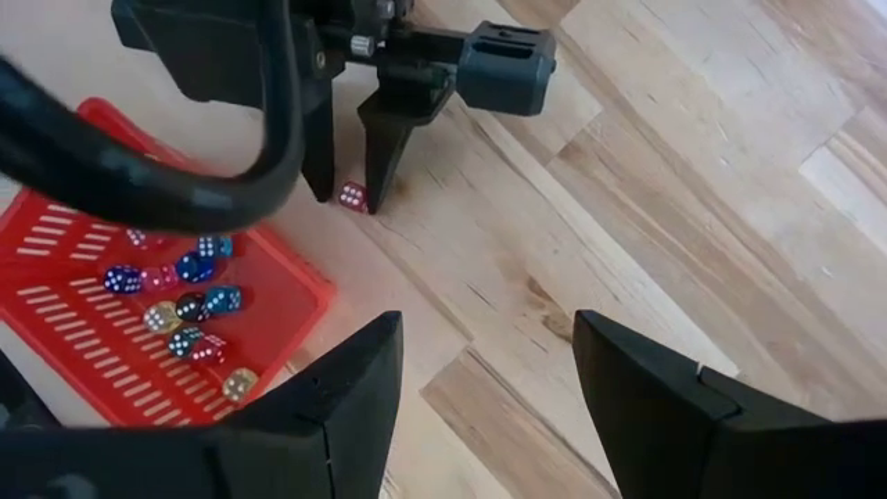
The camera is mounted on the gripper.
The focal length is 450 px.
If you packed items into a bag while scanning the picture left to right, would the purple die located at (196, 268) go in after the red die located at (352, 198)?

No.

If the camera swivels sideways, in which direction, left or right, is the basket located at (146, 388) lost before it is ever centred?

Right.

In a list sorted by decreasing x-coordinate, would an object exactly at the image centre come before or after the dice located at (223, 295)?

Before.

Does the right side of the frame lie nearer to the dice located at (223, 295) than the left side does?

No.

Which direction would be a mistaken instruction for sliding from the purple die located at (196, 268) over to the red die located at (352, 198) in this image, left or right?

Left.

